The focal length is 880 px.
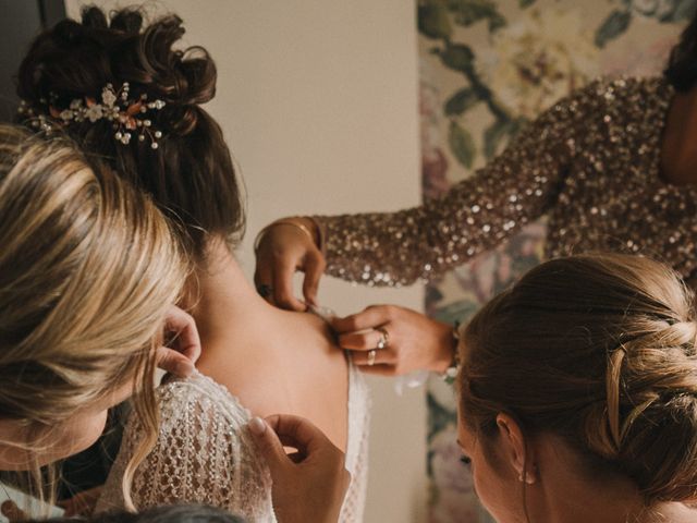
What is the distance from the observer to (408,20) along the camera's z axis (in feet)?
7.70

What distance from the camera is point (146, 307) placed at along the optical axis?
78 cm

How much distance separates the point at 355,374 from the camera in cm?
130

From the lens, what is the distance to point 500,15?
2402 mm

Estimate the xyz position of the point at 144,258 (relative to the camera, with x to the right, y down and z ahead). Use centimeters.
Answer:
(-18, 0, 78)

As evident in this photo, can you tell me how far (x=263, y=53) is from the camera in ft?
6.47

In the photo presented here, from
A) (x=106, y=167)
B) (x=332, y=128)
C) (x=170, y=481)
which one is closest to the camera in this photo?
(x=106, y=167)

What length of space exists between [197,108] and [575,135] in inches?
28.7

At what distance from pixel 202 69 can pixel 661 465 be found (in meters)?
0.70

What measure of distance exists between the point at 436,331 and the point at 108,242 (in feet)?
2.63

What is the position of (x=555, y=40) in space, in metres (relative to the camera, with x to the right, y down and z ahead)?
(0.57, -0.60, 2.40)

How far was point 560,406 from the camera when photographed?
2.98 feet

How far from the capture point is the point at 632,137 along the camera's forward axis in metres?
1.48

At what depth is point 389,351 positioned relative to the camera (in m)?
1.36

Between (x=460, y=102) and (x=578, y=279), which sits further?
(x=460, y=102)

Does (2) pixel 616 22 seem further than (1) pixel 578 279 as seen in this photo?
Yes

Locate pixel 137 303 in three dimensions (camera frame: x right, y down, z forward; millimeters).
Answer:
(-186, 37, 771)

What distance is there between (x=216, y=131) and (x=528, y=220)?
0.73 m

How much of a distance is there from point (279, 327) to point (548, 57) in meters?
1.53

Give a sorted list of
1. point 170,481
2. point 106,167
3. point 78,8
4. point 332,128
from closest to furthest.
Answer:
point 106,167 → point 170,481 → point 78,8 → point 332,128

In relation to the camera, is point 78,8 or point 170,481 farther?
point 78,8

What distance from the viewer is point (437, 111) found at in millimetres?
2422

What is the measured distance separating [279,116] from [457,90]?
63 cm
